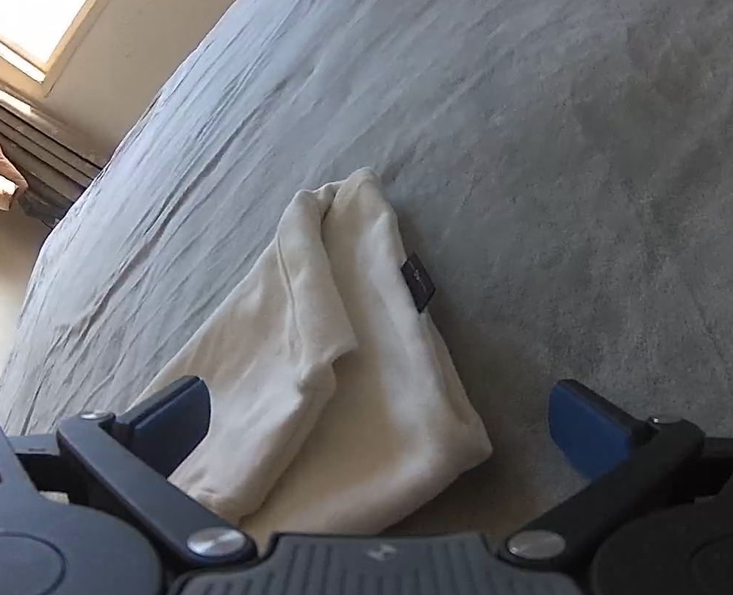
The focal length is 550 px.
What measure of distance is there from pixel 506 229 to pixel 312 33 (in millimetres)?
450

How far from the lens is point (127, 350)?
0.496 m

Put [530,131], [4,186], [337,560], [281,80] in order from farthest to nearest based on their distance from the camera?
[4,186] > [281,80] > [530,131] > [337,560]

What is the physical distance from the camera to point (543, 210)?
0.620 ft

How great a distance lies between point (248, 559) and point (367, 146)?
0.284m

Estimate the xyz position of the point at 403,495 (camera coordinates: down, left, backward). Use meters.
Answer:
(0.056, -0.010, -0.147)

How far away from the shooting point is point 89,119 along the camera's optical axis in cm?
249.5

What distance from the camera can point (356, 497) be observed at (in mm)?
153

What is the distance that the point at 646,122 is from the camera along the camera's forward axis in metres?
0.168

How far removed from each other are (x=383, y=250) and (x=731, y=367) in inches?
5.46

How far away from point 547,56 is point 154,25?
2638mm

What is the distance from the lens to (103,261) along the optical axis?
2.717 ft

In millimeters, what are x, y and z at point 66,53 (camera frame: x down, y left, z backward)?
(-1204, 1534, -2267)

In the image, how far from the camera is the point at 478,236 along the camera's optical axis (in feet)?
0.686

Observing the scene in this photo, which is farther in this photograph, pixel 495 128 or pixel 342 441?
pixel 495 128

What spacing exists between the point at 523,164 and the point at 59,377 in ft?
2.423

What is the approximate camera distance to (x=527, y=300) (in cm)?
17.9

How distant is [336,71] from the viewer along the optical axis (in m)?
0.431

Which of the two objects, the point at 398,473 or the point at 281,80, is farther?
the point at 281,80

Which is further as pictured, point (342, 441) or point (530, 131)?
point (530, 131)

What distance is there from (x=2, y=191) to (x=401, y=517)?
277.7 cm

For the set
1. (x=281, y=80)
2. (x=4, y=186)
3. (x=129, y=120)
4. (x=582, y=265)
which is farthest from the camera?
(x=129, y=120)

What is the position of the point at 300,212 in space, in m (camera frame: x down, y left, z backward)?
(-0.041, 0.032, -0.261)
